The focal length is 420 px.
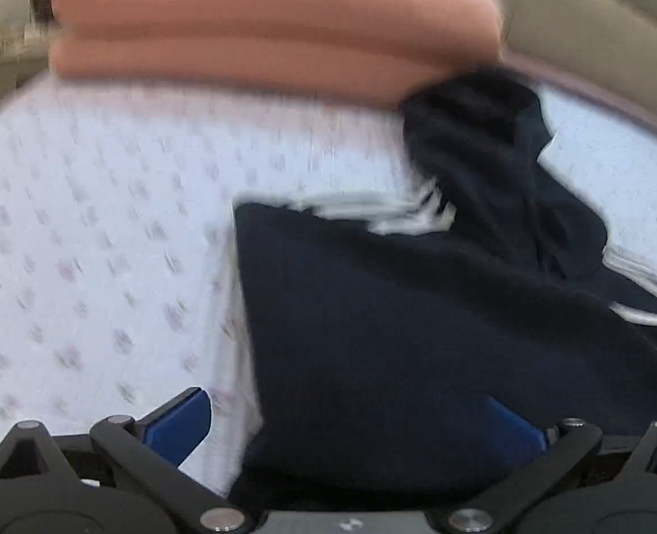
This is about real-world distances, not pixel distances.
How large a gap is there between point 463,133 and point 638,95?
1.063 meters

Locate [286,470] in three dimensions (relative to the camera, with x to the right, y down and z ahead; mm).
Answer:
(-19, 88, 170)

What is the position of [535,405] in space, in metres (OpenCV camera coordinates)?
(0.118, 0.078, 0.214)

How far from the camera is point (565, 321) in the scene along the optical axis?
0.814 ft

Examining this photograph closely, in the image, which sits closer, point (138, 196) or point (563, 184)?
point (138, 196)

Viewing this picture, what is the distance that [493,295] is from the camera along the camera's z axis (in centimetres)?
26.2

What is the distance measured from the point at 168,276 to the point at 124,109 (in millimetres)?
272

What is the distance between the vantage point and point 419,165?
0.415 metres

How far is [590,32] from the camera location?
34.85 inches

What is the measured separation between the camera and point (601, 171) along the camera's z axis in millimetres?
594

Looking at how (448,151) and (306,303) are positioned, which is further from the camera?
(448,151)

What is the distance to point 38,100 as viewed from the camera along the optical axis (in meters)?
0.421

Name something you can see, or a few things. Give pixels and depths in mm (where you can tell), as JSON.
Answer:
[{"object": "nightstand", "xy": [3, 60]}, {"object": "bed sheet", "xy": [65, 230], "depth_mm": 276}, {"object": "dark navy hooded jacket", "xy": [435, 321]}]

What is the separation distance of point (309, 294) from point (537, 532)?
0.202 meters

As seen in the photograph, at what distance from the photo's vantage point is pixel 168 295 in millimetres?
254

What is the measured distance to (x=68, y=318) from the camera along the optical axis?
0.225 metres

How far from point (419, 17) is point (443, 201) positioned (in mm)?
253

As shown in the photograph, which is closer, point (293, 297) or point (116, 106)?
point (293, 297)
